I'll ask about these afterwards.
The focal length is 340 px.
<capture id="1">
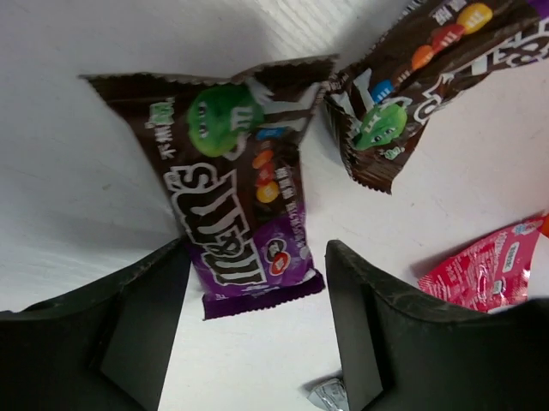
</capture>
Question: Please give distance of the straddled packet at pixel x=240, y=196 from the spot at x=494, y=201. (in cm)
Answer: Approx. 17.2cm.

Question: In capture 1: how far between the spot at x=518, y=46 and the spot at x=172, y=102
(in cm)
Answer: Approx. 10.3cm.

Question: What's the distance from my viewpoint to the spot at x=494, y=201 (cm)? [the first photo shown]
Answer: Approx. 20.5cm.

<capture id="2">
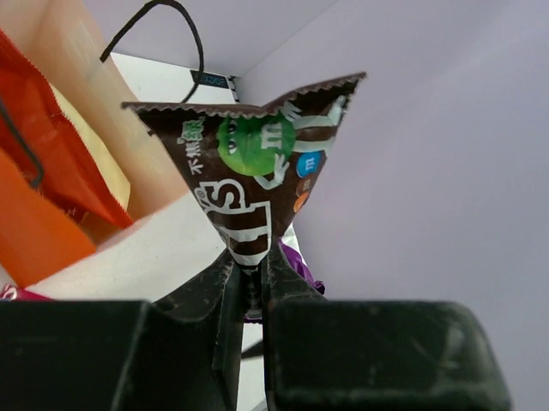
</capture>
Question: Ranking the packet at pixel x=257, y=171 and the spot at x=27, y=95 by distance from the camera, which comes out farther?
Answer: The spot at x=27, y=95.

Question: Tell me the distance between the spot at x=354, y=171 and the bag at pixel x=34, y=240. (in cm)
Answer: Approx. 59.2cm.

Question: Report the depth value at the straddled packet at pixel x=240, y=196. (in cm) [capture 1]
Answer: Approx. 11.8cm.

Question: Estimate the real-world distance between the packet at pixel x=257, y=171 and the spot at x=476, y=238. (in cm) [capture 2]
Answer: Approx. 62.9cm.

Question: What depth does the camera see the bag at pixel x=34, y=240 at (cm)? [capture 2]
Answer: Approx. 28.1cm.

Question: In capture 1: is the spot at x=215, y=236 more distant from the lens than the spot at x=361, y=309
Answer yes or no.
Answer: Yes.

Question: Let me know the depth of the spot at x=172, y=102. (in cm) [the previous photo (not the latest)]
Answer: Approx. 9.1cm.

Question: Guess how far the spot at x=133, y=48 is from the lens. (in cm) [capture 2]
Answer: Approx. 63.2cm.

